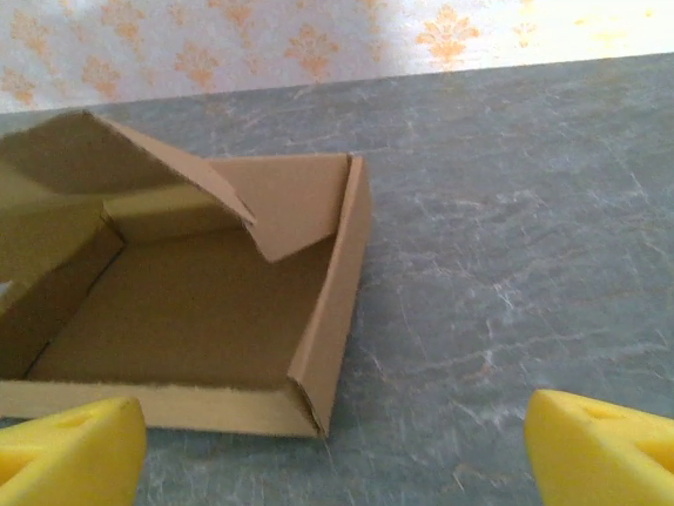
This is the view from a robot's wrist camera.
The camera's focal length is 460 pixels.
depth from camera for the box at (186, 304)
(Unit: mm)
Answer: Looks like 285 mm.
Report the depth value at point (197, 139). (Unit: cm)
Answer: Roughly 46.0 cm from the viewpoint.
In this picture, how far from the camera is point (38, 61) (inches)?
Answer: I'd say 22.7 in.
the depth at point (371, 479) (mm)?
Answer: 192 mm.
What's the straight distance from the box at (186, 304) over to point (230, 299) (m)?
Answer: They're about 0.029 m apart.
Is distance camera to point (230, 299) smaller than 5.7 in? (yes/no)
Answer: No
